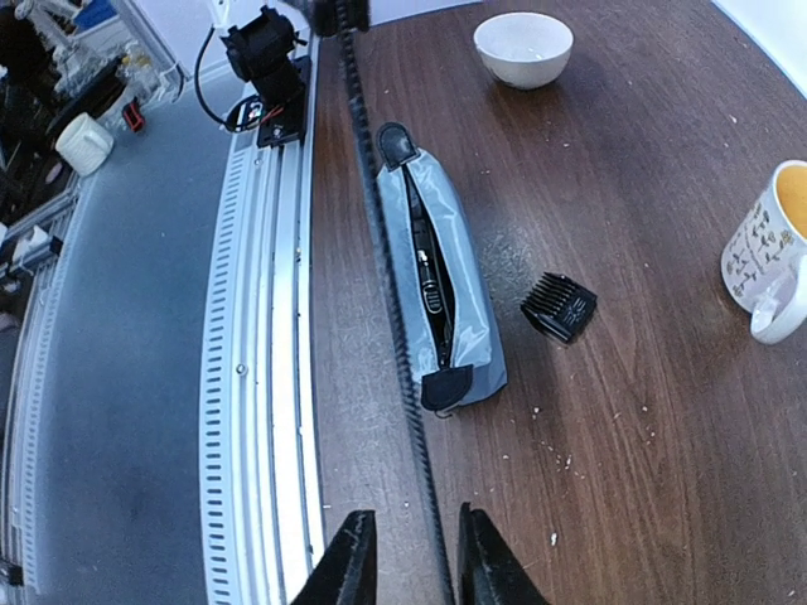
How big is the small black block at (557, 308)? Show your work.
True size ≈ 5.1 cm
Edge pixels: (542, 332), (575, 282)
Apparent size = √((575 - 542)² + (332 - 282)²) = 60 px
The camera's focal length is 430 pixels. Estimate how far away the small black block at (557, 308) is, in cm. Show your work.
Depth = focal length · true size / apparent size = 430 · 5.1 / 60 = 36.5 cm
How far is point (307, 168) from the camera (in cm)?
48.7
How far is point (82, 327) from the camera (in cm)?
48.0
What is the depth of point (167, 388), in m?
0.404
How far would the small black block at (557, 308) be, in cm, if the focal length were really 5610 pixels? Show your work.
Depth = focal length · true size / apparent size = 5610 · 5.1 / 60 = 476.8 cm
